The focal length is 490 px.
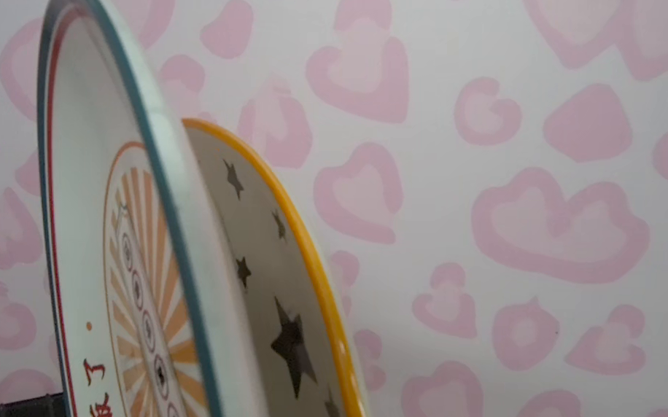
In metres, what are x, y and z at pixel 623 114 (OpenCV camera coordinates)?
(0.167, -0.053, 0.314)

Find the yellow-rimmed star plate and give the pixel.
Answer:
(284, 297)

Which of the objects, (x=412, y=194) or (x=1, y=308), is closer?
(x=412, y=194)

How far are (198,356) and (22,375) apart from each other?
41.8cm

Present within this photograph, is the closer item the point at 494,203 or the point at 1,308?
the point at 494,203

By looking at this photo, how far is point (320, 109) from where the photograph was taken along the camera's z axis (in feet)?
1.051

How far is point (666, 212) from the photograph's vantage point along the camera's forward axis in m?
0.325

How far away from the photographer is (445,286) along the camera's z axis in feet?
1.127

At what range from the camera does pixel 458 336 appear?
0.351 metres

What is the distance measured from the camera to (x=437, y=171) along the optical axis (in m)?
0.326

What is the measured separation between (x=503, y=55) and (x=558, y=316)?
0.529 ft

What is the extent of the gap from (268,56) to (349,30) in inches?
2.11

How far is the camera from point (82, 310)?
0.193 meters

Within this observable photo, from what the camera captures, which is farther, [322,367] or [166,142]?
[322,367]

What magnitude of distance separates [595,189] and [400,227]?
4.63 inches

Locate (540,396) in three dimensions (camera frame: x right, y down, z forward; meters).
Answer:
(0.135, 0.118, 0.357)

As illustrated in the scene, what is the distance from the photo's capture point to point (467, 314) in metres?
0.347

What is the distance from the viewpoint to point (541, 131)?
318 mm
